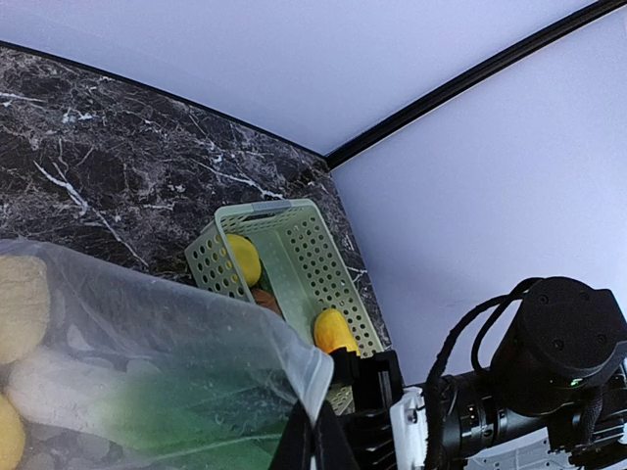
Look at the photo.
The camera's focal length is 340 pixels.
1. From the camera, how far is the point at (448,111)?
73.0 centimeters.
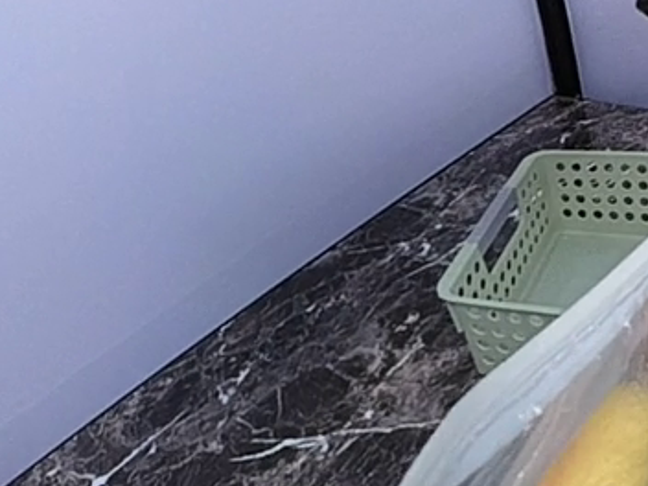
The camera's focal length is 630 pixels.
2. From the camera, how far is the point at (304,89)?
66.5 centimeters.
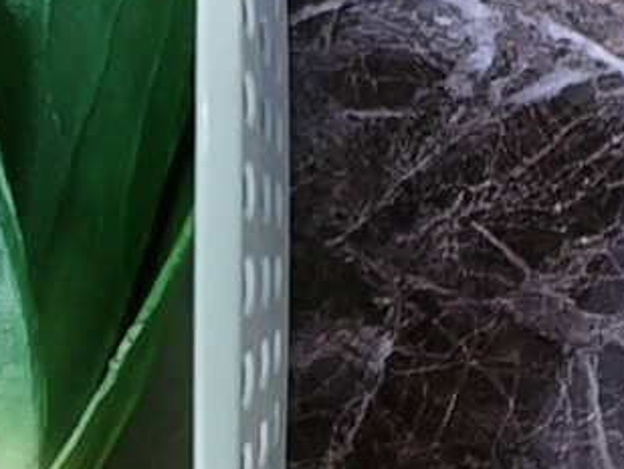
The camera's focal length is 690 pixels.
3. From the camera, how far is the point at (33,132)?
10.7 centimeters.
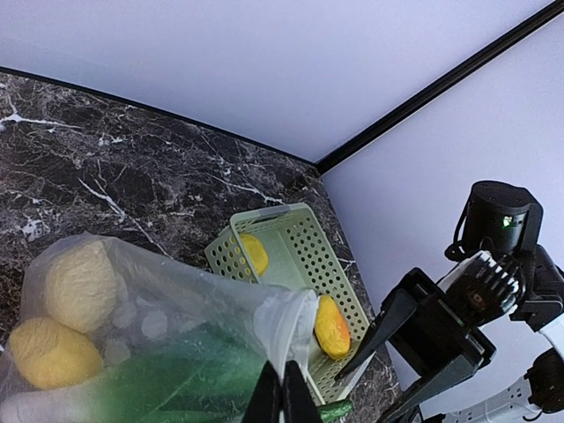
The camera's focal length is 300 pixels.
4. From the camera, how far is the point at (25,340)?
16.8 centimeters.
